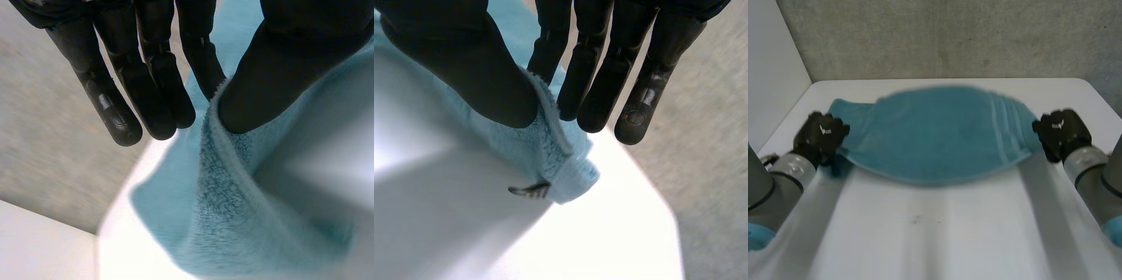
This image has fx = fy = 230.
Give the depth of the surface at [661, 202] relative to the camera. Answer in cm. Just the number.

63.4

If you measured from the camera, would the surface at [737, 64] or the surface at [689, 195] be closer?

surface at [737, 64]

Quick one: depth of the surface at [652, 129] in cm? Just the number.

62.5

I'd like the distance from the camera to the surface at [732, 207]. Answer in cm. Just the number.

59.5

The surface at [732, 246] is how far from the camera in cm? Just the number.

61.6

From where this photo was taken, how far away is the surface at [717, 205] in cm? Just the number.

60.7

